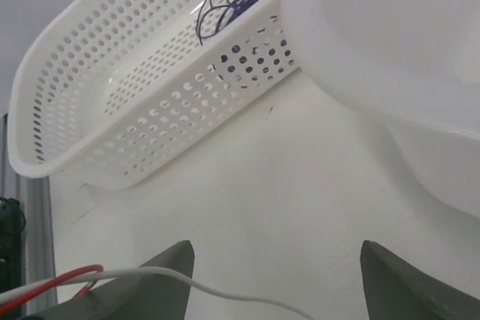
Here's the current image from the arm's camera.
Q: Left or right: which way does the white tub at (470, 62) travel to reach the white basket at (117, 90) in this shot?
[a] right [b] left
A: [b] left
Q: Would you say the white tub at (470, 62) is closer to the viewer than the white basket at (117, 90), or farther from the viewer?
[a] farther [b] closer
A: [b] closer
